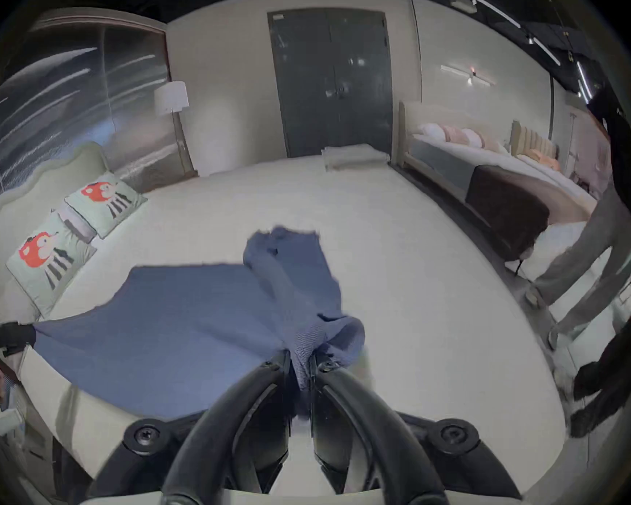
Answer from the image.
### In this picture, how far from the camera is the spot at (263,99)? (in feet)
~6.9 feet

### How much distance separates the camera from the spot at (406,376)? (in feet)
~0.8 feet

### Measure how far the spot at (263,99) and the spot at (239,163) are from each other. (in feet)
~3.1 feet

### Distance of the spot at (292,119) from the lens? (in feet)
~7.5 feet

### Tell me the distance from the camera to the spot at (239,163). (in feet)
~8.4 feet

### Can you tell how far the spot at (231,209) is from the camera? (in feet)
~2.2 feet

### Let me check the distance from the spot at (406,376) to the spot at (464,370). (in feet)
~0.3 feet

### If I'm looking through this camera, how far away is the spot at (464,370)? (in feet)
~0.7 feet

